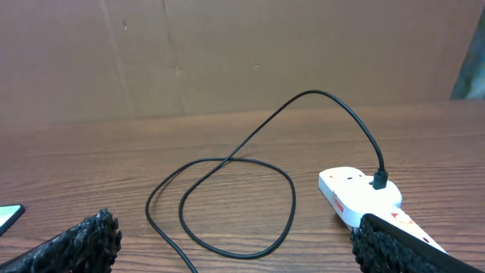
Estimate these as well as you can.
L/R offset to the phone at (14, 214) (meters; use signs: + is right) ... -0.331
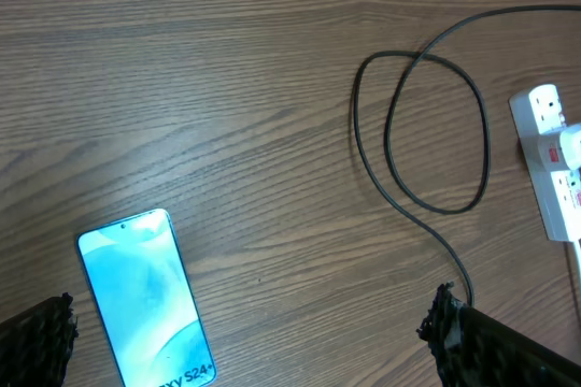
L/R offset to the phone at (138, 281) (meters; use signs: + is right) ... -0.083
